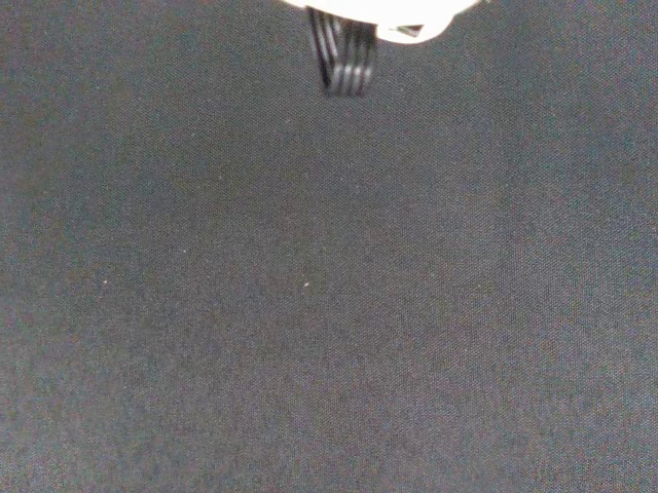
<question>What distance separates the spot at pixel column 283, row 424 from the camera, in centimetres? Number only.</question>
<answer>22.5</answer>
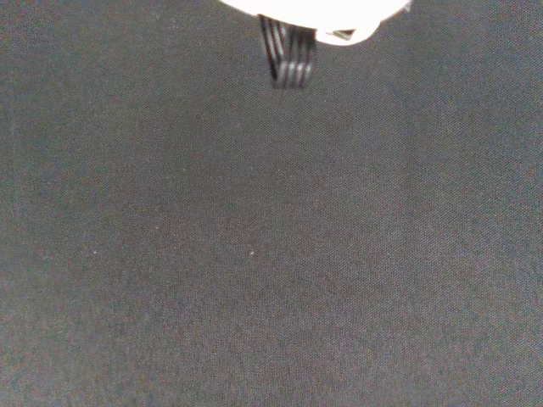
<question>What distance separates the spot at pixel column 61, row 315 from the camera, in centimetres? Number only.</question>
<answer>23.9</answer>
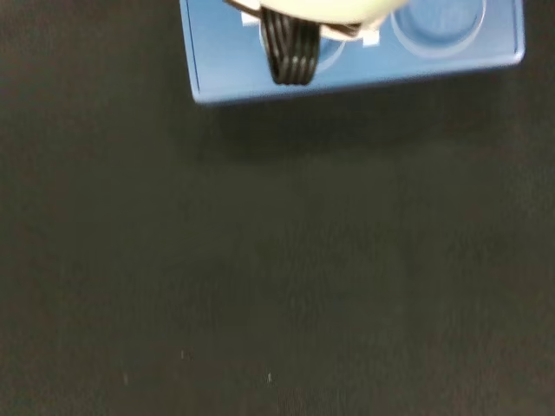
<question>What distance separates the spot at pixel column 188, row 208 from the camera, in centimetres? Number only.</question>
<answer>28.7</answer>
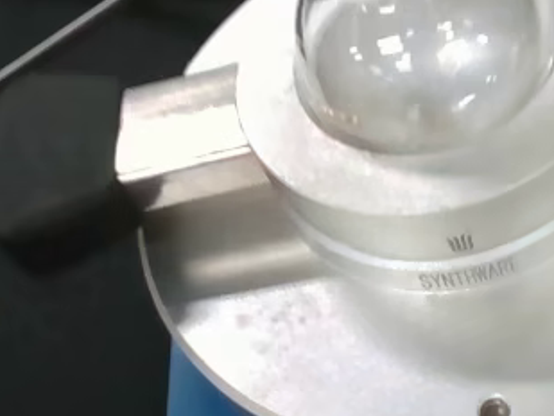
<question>What distance separates the spot at pixel column 94, row 63 from the camera, in centimetres? Number only.</question>
<answer>41.5</answer>
